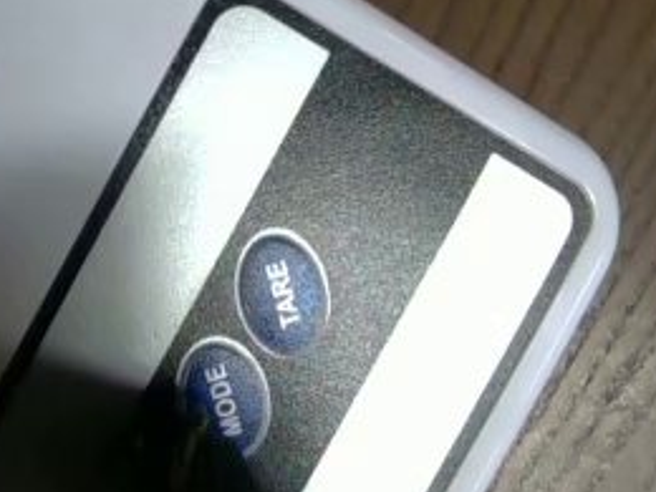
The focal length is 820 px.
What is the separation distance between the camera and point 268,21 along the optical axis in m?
0.091

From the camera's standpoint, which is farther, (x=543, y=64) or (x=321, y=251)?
(x=543, y=64)

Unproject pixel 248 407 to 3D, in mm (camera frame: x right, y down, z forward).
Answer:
(-10, 19, 99)

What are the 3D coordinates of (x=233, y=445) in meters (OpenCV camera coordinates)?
(-0.011, 0.024, 0.098)

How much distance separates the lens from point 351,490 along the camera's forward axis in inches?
4.17

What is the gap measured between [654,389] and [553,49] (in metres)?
0.052

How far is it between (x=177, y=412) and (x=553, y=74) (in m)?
0.072

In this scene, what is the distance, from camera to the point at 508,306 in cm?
10.9

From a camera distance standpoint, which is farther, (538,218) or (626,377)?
(626,377)

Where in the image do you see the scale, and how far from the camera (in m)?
(13, 41), 0.083 m

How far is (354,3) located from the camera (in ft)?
0.313

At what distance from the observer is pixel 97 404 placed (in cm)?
9.2

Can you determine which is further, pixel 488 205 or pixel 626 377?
pixel 626 377

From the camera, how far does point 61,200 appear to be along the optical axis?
87 millimetres

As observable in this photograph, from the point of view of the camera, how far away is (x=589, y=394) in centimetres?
13.0

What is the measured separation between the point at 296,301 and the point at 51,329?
2.9 centimetres

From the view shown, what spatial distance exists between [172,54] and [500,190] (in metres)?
0.044

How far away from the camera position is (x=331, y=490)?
10.5cm
